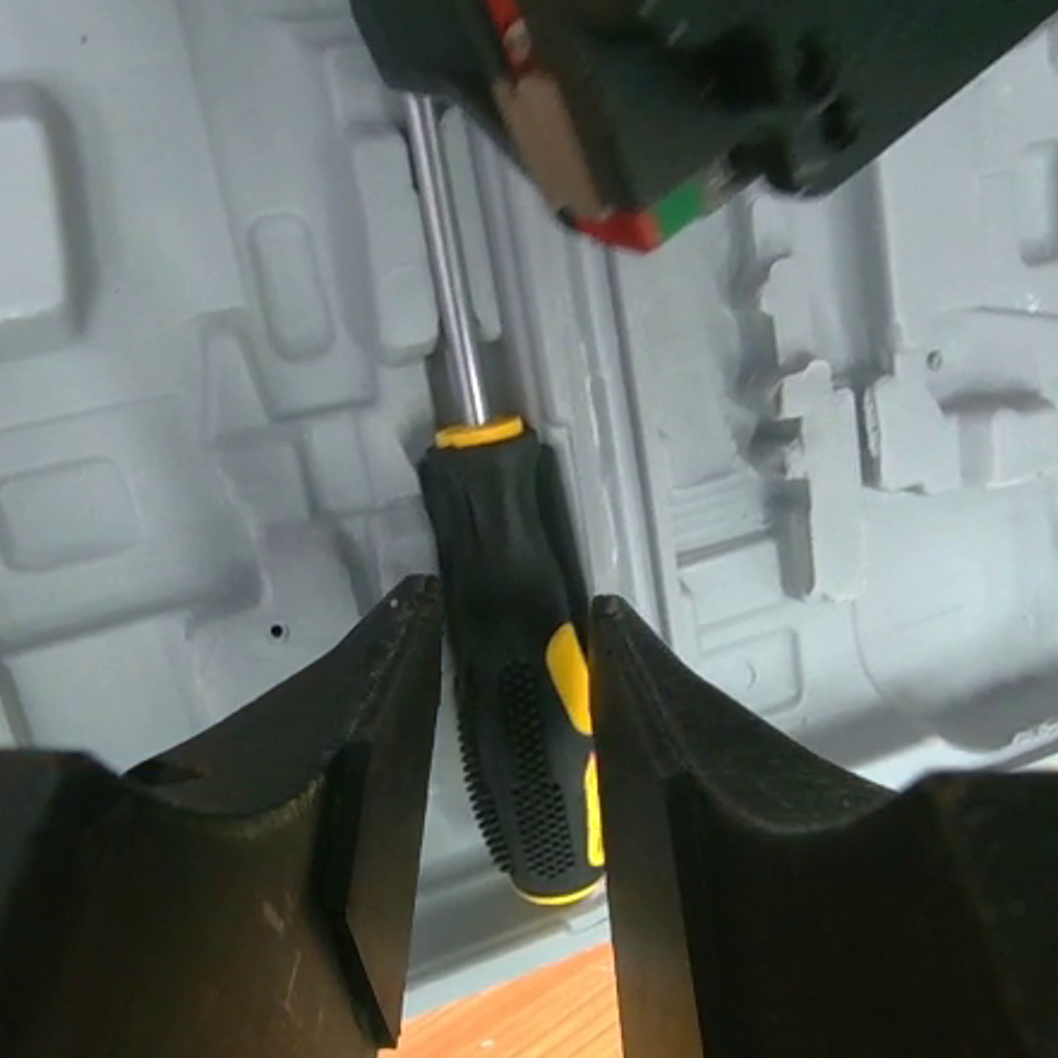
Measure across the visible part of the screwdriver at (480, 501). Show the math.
Actual size ≈ 2.3 cm
Endpoints: (427, 510), (562, 489)
Apparent size = √((562 − 427)² + (510 − 489)²) = 137 px
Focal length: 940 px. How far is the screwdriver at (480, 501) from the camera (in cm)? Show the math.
Distance = focal length × actual size / apparent size = 940 × 2.3 / 137 = 15.8 cm
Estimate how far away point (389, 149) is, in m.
0.152
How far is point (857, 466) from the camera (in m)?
0.184
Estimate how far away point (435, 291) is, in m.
0.157
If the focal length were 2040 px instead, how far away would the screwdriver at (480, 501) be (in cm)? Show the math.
Distance = focal length × actual size / apparent size = 2040 × 2.3 / 137 = 34.2 cm
